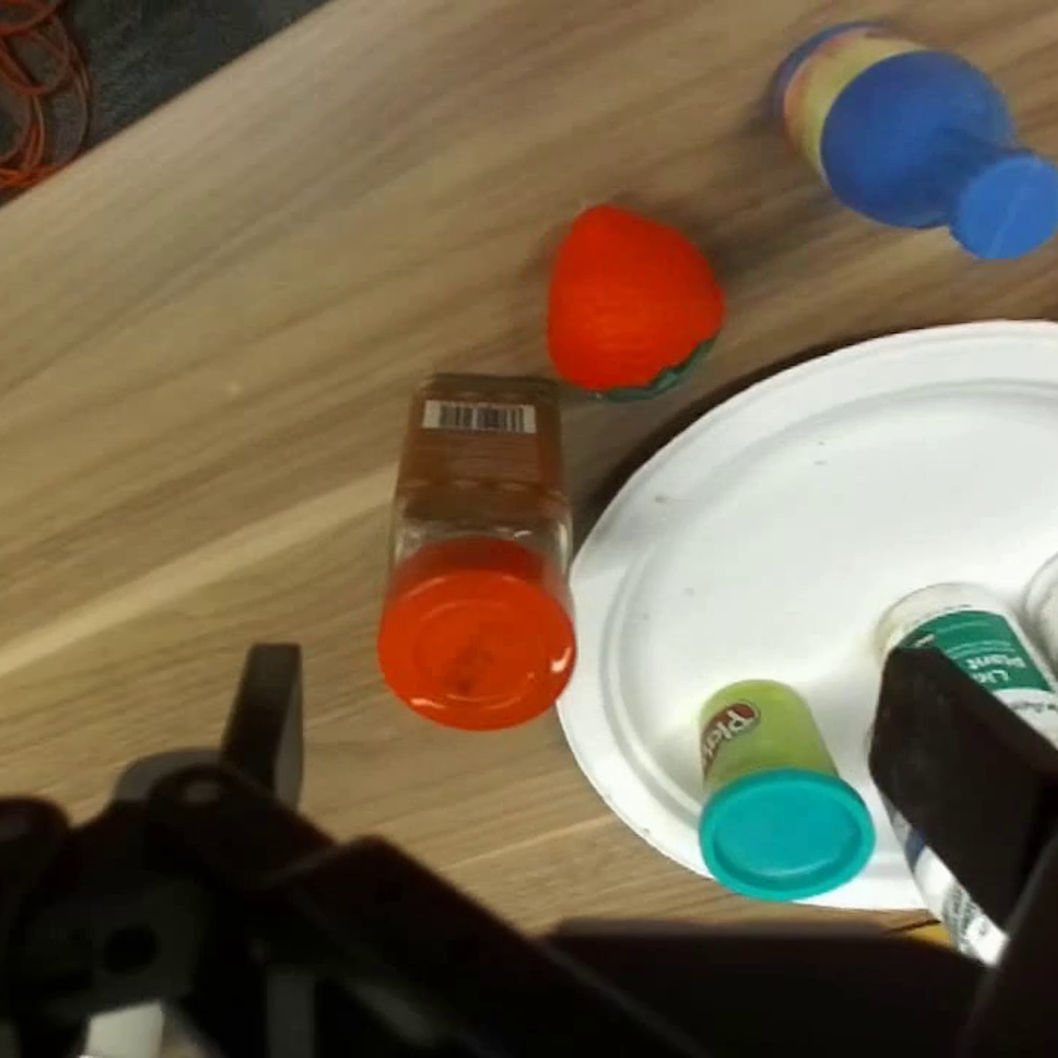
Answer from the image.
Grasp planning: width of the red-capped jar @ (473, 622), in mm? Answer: 39 millimetres
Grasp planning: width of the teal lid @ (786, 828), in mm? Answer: 50 millimetres
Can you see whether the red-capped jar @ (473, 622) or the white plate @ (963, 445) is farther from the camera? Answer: the white plate
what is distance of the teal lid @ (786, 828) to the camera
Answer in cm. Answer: 32.5 centimetres
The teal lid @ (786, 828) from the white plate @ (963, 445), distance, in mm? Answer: 123 millimetres
